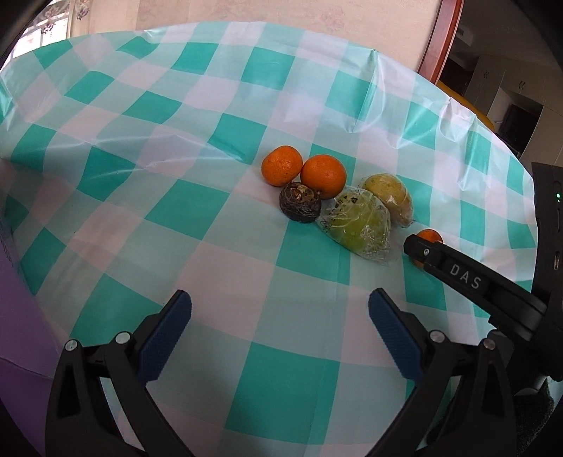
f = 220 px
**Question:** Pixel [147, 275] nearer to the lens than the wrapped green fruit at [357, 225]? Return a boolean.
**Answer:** True

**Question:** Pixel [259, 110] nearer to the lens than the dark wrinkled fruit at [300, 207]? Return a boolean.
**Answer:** False

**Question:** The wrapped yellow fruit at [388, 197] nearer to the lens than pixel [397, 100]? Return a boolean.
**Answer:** True

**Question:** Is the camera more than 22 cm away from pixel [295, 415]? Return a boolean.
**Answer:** False

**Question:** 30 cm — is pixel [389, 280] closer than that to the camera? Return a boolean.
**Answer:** True

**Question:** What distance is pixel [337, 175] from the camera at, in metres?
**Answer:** 0.189

